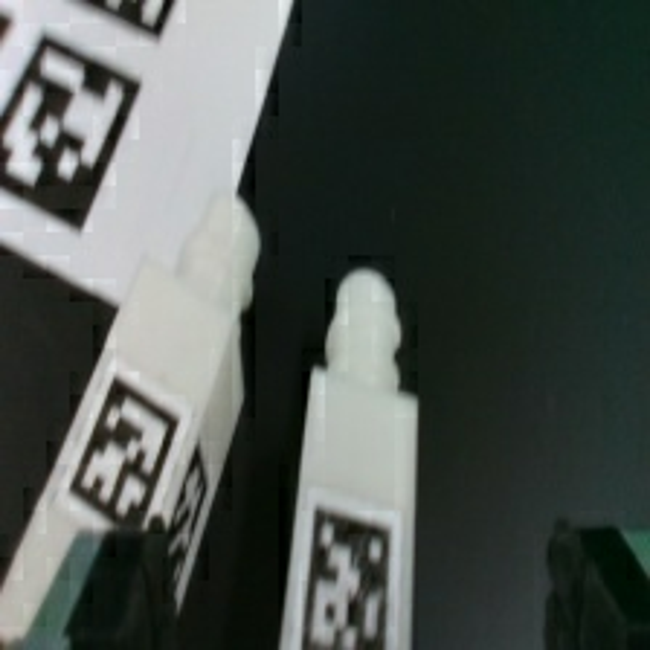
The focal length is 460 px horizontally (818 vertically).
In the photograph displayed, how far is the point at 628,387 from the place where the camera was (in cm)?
17.1

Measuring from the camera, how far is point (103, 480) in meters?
0.114

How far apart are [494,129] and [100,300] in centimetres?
16.7

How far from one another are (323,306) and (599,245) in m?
0.117

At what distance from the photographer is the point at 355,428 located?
0.405 feet

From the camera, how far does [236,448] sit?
0.496ft

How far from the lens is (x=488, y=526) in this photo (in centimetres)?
15.0

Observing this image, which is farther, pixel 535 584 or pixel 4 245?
pixel 4 245

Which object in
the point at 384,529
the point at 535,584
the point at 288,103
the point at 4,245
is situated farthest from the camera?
the point at 288,103

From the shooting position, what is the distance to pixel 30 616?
4.04 inches

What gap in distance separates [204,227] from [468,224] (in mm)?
106

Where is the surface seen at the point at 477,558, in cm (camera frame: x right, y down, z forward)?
(4.7, 4.3, 14.7)

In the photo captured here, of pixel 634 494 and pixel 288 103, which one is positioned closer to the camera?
pixel 634 494

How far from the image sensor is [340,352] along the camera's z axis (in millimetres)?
138

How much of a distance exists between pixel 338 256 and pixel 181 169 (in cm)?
6.6

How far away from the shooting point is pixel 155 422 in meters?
0.119

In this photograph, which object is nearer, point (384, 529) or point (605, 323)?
point (384, 529)

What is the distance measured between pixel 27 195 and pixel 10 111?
2.8 centimetres

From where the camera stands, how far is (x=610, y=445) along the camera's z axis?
0.163m

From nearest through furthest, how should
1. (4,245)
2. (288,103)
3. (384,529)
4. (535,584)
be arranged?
(384,529) < (535,584) < (4,245) < (288,103)

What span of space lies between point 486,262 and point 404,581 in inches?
3.81

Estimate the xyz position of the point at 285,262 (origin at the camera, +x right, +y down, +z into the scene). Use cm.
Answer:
(-1.7, -1.2, 17.5)

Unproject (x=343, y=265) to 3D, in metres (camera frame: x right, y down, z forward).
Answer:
(0.005, -0.012, 0.177)
